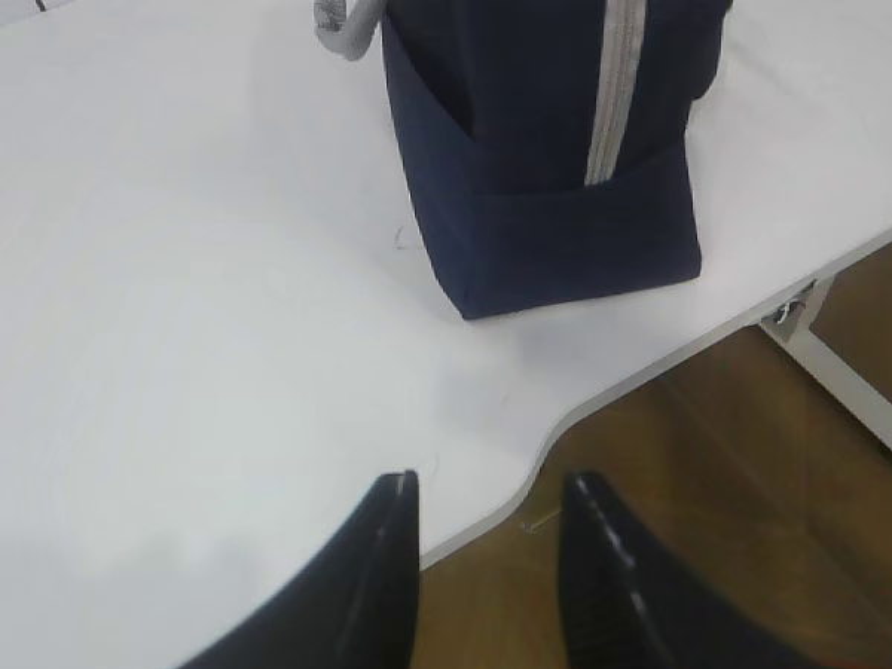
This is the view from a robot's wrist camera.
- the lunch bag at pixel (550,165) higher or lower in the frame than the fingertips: higher
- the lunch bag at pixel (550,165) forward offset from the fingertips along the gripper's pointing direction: 9 in
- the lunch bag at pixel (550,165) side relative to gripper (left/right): right
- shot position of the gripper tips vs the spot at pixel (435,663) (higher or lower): higher
